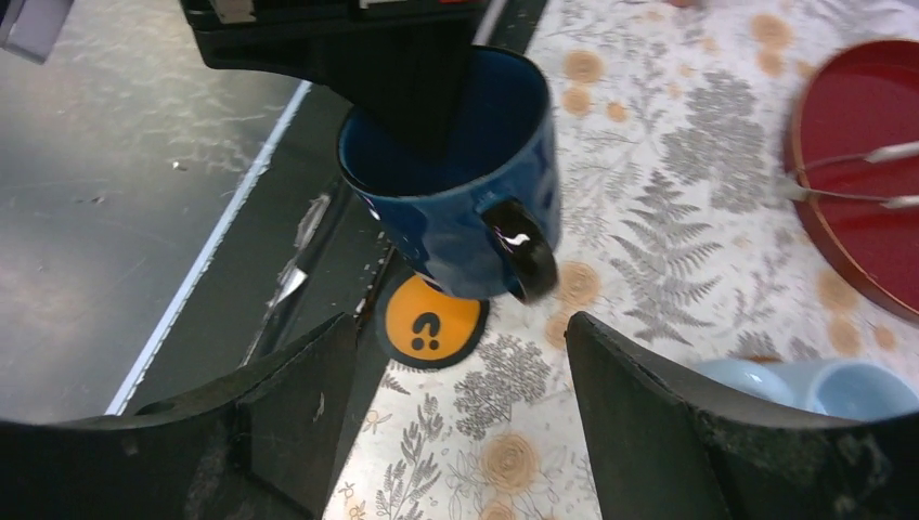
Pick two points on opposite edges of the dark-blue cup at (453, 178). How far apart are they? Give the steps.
Physical size ≈ 8.1 cm
Endpoints: (353, 188), (557, 169)
Apparent size = √((557 - 353)² + (188 - 169)²) = 205 px
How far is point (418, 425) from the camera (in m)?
0.338
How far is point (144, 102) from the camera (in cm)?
38.2
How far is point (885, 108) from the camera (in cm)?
47.1
